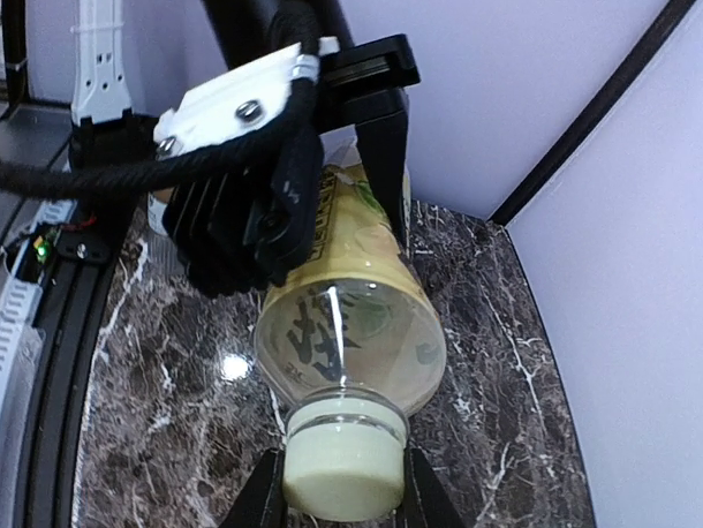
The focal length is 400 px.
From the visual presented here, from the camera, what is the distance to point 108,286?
39.4 cm

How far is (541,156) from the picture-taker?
74.1 cm

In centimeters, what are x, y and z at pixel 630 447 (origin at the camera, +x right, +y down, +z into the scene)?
(44.8, 29.1, 47.4)

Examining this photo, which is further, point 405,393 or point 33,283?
point 33,283

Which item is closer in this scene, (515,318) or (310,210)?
(310,210)

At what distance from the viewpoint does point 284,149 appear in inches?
3.33

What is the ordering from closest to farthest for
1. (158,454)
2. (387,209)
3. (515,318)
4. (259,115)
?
1. (259,115)
2. (387,209)
3. (158,454)
4. (515,318)

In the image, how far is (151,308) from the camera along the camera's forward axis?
403mm

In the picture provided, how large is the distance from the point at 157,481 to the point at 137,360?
12.8cm

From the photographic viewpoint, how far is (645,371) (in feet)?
1.61

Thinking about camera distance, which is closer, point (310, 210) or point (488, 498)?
point (310, 210)

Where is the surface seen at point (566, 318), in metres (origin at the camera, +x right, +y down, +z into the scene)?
(0.405, 0.102, 0.665)

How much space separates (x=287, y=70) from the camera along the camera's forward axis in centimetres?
9.3

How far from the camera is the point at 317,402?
94mm

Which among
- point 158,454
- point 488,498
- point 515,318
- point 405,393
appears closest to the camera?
point 405,393

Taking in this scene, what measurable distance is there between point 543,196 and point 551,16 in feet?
1.26

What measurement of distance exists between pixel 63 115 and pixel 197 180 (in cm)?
65.7

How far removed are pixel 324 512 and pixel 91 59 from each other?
41.2 cm

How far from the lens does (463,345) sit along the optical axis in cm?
56.7

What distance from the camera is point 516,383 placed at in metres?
0.57

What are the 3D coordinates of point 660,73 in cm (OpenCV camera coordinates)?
(56.1, -34.3, 50.4)

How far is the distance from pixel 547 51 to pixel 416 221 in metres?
0.39

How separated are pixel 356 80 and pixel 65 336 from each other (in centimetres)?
39.4
